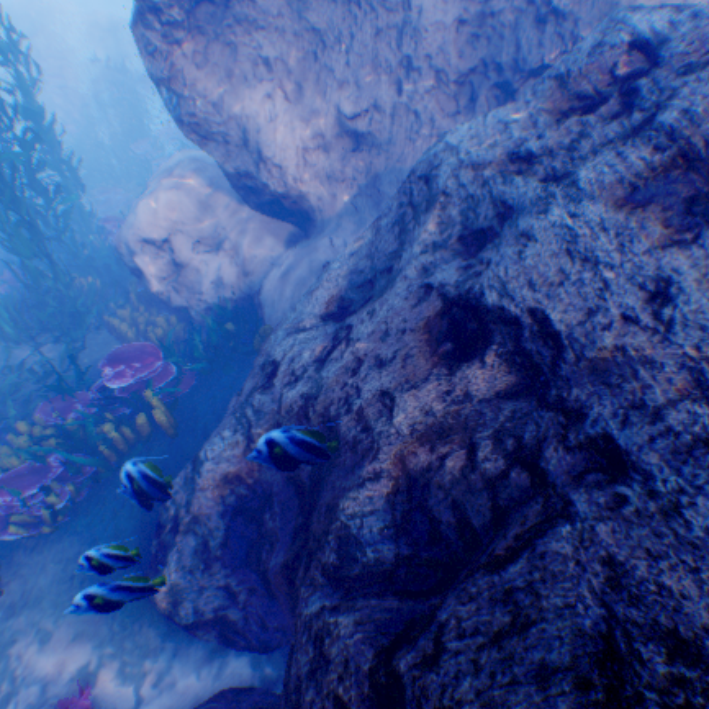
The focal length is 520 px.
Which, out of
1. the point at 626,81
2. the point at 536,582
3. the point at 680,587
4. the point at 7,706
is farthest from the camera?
the point at 7,706

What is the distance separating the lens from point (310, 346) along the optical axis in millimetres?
5824

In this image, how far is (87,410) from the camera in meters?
8.04

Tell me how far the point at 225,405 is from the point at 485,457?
5.10 metres

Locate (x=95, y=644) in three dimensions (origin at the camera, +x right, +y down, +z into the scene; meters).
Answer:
(-2.78, 3.12, 5.49)

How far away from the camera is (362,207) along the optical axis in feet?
29.4

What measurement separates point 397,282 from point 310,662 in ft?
11.3

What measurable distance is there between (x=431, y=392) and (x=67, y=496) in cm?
568

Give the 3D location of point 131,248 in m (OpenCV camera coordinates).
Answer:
(-4.11, -1.94, 9.85)

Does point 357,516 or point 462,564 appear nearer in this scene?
point 462,564

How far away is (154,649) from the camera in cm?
536

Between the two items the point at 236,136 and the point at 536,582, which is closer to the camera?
the point at 536,582

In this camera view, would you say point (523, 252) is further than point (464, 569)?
Yes

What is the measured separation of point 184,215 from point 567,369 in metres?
7.97

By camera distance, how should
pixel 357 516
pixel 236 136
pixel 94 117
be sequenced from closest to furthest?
pixel 357 516 < pixel 236 136 < pixel 94 117

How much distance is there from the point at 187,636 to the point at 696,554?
500 cm

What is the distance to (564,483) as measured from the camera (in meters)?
3.08

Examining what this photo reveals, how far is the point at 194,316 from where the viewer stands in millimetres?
9942

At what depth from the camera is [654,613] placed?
6.98 feet

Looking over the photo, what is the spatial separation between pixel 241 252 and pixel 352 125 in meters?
2.82

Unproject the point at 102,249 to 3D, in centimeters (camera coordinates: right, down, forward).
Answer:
(-630, -259, 1335)

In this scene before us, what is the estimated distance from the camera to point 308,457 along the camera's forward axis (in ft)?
15.3

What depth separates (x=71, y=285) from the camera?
35.1ft
